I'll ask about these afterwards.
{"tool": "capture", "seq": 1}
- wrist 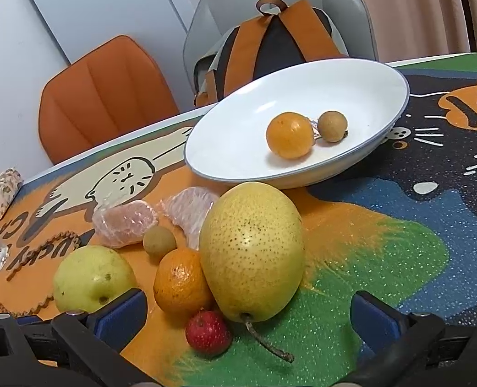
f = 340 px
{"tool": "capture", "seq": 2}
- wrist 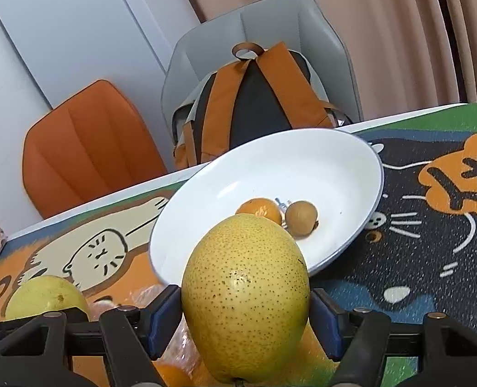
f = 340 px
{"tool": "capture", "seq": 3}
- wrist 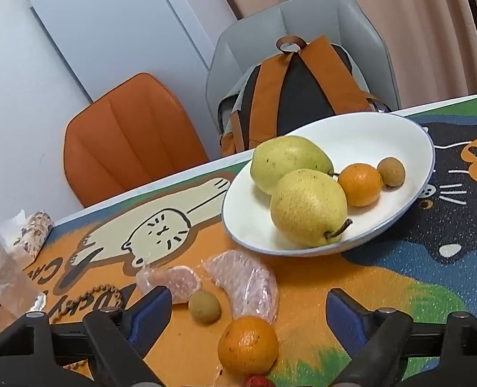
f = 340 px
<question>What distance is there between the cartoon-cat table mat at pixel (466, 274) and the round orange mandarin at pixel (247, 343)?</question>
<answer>15.7 cm</answer>
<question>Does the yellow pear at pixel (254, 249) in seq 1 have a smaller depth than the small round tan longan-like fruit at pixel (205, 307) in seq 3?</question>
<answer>yep</answer>
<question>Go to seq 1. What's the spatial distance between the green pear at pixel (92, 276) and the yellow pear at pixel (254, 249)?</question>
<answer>10.9 cm</answer>
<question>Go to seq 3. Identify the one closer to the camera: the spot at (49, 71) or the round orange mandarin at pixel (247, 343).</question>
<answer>the round orange mandarin at pixel (247, 343)</answer>
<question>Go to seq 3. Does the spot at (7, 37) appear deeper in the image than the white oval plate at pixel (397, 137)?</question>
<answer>yep</answer>
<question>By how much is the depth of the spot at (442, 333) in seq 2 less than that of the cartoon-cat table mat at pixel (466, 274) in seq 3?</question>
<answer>11.6 cm</answer>
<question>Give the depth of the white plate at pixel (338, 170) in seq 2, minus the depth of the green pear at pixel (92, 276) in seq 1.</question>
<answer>9.5 cm</answer>
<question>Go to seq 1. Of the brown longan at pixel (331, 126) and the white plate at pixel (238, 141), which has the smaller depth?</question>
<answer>the brown longan</answer>
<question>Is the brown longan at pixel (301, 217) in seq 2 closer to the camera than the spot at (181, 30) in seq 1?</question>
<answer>yep</answer>
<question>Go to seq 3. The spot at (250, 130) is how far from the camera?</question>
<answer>70.8 cm</answer>
